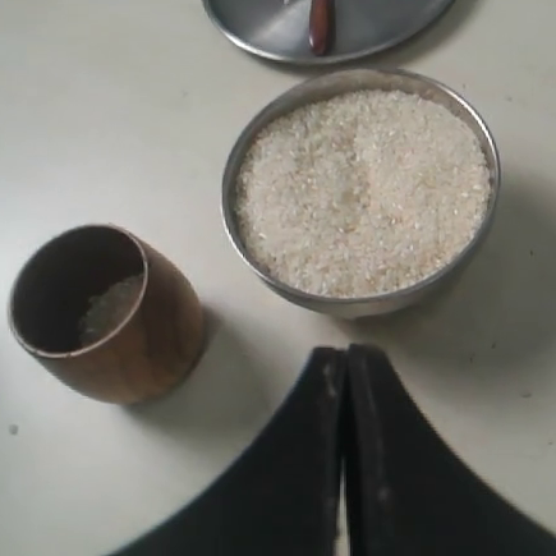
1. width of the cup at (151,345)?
Approx. 9.3 centimetres.
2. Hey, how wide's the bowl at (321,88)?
Approx. 13.4 centimetres.
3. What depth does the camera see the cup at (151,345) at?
Approx. 28.7 centimetres.
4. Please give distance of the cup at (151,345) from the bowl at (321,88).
Approx. 16.1 centimetres.
